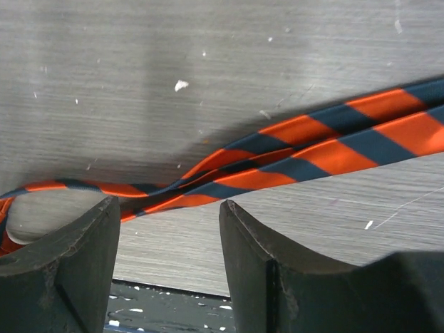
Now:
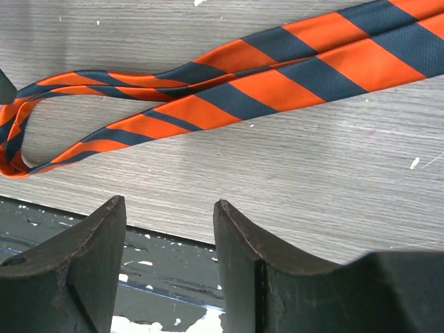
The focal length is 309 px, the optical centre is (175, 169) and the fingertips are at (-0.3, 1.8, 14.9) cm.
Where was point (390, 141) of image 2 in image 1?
[349, 208]
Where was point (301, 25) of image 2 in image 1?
[274, 128]
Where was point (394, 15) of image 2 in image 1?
[353, 115]
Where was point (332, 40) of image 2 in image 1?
[304, 136]
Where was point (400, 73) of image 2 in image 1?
[359, 162]
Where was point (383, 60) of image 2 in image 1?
[345, 154]
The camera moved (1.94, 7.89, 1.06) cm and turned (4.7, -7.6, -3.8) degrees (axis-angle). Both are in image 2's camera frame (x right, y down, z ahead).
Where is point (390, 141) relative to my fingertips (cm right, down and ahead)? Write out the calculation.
Same point in image 1: (349, 208)
Lens distortion: small
With the camera's turn undone = (349, 208) rotated by (-4.7, 7.6, 3.8) degrees = (407, 253)
Parallax in y = 253 - 141 = 112 px
Pixels from centre = 253 - 169 = 84 px
Depth = (focal length · move down - pixels from centre · move ahead) / parallax = (309 · 7.89 - 84 · 1.06) / 112 = (2438.01 - 89.04) / 112 = 2348.97 / 112 = 21.0 cm
Right of the camera ≈ 14.8 cm
Down from the camera ≈ -1.9 cm
From the fingertips = (right, down, depth) - fingertips = (14.8, -1.9, 21.0) - (-0.3, 1.8, 14.9) = (15.1, -3.7, 6.1) cm
Between the fingers? no
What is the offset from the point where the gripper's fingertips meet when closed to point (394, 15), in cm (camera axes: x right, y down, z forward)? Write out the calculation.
Same point in image 1: (353, 115)
Lens distortion: small
With the camera's turn undone = (353, 115) rotated by (-4.7, 7.6, 3.8) degrees = (413, 151)
Parallax in y = 151 - 15 = 136 px
Pixels from centre = 151 - 169 = -18 px
Depth = (focal length · move down - pixels from centre · move ahead) / parallax = (309 · 7.89 - (-18) · 1.06) / 136 = (2438.01 - (-19.08)) / 136 = 2457.09 / 136 = 18.1 cm
Right of the camera ≈ 13.0 cm
Down from the camera ≈ -9.1 cm
From the fingertips = (right, down, depth) - fingertips = (13.0, -9.1, 18.1) - (-0.3, 1.8, 14.9) = (13.3, -10.9, 3.2) cm
Between the fingers? no
